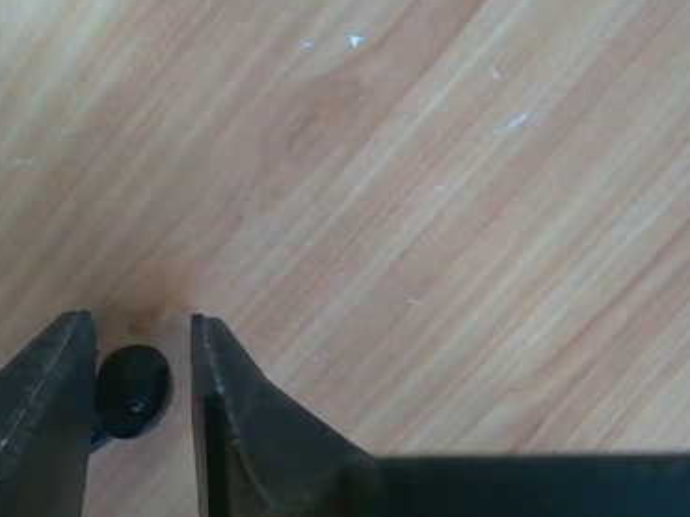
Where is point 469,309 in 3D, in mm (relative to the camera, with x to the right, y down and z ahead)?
(26, 11, 185)

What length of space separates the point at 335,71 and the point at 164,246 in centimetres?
4.4

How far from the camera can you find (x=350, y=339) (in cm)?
17.5

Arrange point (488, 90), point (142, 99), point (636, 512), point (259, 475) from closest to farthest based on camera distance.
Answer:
point (636, 512) < point (259, 475) < point (142, 99) < point (488, 90)

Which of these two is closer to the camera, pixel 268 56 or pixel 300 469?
pixel 300 469

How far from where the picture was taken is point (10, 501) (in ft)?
0.25

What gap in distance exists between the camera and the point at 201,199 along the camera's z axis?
0.14m

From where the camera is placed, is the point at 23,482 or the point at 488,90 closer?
the point at 23,482

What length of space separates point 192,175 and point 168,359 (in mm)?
39

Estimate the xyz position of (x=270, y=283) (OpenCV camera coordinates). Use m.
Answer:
(-0.015, 0.005, 0.159)

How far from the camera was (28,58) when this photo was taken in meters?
0.12

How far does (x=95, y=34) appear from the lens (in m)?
0.12

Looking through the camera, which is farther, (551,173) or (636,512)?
(551,173)

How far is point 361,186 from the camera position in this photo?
158 millimetres

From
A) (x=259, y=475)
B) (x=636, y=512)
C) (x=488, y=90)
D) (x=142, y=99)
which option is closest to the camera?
(x=636, y=512)

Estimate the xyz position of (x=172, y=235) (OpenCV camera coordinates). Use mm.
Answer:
(-32, -4, 145)

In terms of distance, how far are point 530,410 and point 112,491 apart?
0.340 ft

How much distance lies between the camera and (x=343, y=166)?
0.15 metres

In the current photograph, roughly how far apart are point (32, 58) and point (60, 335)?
45 mm

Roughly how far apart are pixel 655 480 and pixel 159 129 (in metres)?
0.11

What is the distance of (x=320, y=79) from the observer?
14.4 centimetres

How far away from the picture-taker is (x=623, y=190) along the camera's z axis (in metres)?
0.19

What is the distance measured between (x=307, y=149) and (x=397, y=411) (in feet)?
0.23
